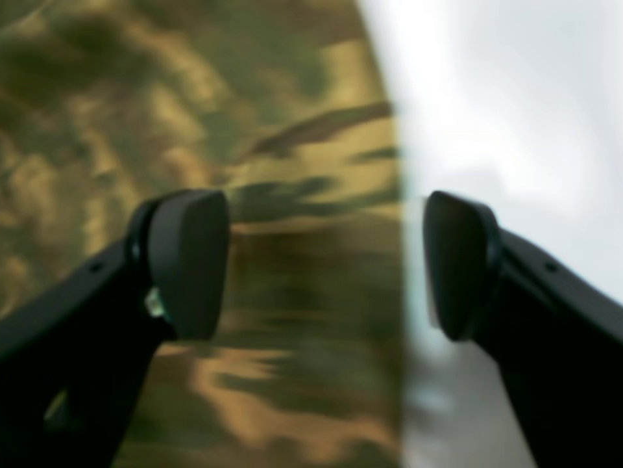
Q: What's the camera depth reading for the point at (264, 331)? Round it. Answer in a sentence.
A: I'd say 15 centimetres.
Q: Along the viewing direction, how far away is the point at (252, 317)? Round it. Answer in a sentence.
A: The camera is 16 centimetres from the point at (252, 317).
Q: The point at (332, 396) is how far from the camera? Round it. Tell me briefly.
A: 14 centimetres, roughly.
